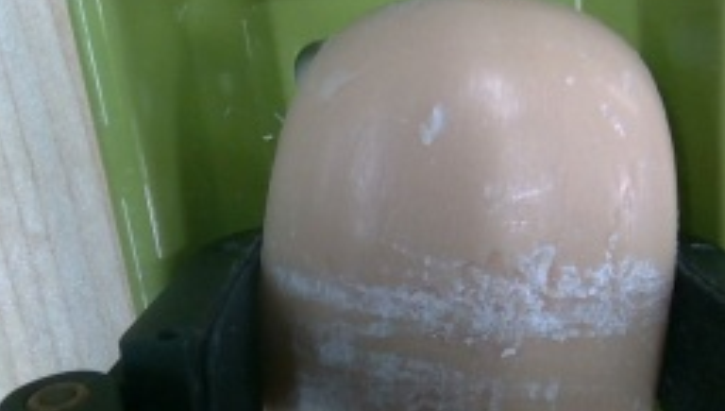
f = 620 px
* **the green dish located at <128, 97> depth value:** 82 mm
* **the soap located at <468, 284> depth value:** 61 mm
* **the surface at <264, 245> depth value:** 75 mm
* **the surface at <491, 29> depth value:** 66 mm
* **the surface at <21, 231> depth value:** 122 mm
